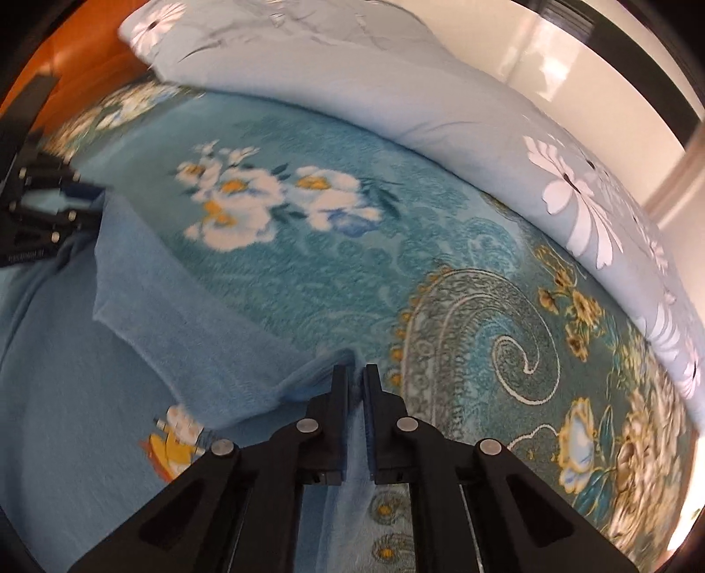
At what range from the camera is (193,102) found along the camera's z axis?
304mm

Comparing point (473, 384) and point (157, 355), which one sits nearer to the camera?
point (157, 355)

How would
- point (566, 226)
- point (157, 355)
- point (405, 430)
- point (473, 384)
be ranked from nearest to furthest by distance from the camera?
point (405, 430), point (157, 355), point (473, 384), point (566, 226)

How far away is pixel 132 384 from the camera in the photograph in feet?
0.390

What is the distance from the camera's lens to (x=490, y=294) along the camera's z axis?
196 mm

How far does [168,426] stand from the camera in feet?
0.374

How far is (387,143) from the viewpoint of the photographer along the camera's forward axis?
0.284 m

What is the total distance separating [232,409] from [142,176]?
27.3cm

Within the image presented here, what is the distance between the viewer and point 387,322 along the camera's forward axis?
6.69 inches

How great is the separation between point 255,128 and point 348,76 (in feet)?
0.519

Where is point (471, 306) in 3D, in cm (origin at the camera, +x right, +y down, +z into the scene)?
(9.0, 0.4, 18.7)

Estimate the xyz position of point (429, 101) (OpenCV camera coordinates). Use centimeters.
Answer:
(10.2, -25.9, 26.7)

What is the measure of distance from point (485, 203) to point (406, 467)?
280mm

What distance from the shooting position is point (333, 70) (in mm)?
294

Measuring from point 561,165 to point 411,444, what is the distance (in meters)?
0.428

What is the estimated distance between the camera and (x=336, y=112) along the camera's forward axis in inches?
11.27

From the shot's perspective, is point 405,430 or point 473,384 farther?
point 473,384
